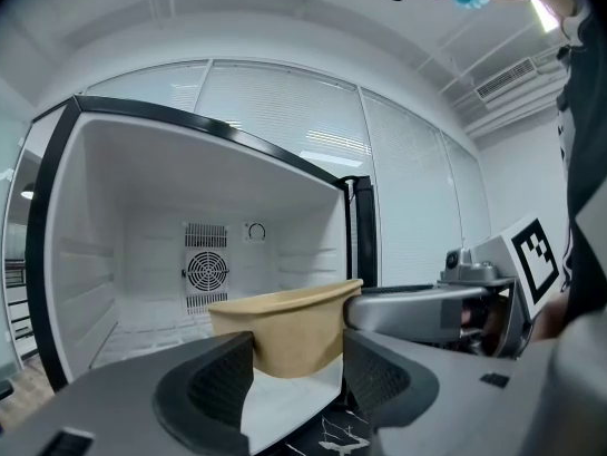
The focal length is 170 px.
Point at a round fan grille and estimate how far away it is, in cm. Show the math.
Location: (206, 268)
Edge pixels: (189, 280), (224, 262)
Apparent size = sqrt((224 - 189)^2 + (280 - 262)^2) = 39 px
Actual size: about 8.0 cm
Depth = focal length * actual size / apparent size = 170 * 8.0 / 39 = 34.9 cm
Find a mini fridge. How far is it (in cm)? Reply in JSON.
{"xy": [162, 212], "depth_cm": 27.1}
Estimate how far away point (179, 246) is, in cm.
29.4
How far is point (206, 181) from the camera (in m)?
0.221
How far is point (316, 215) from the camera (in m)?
0.339
